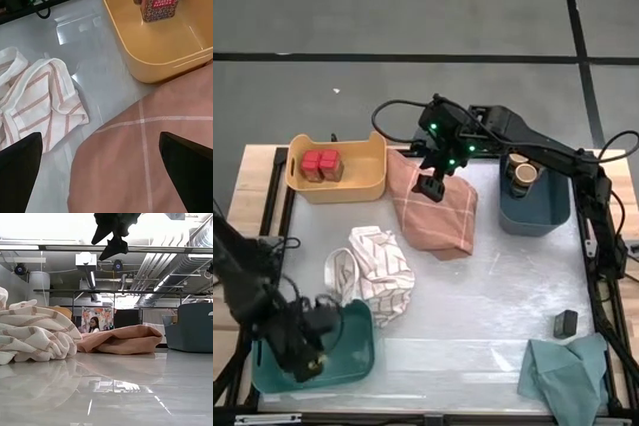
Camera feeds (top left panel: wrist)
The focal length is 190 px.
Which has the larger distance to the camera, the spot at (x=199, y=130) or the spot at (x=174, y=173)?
the spot at (x=199, y=130)

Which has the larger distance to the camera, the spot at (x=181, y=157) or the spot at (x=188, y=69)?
the spot at (x=188, y=69)

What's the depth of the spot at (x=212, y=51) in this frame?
approximately 29.0cm

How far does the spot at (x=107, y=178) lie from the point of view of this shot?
approximately 31.4cm

